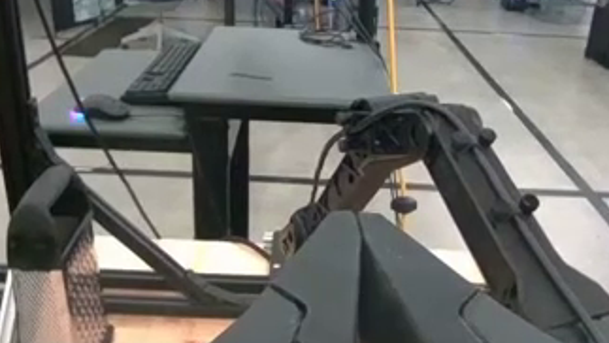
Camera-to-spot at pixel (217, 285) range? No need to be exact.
about 0.9 m
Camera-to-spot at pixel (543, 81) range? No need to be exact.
about 4.9 m
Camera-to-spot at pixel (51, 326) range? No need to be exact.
about 0.7 m
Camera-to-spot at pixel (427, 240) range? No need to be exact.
about 2.7 m
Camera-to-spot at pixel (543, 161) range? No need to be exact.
about 3.5 m
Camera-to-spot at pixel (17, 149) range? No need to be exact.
about 0.7 m
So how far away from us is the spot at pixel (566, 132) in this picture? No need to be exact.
about 3.9 m
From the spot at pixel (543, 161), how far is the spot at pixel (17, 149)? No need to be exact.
about 3.3 m
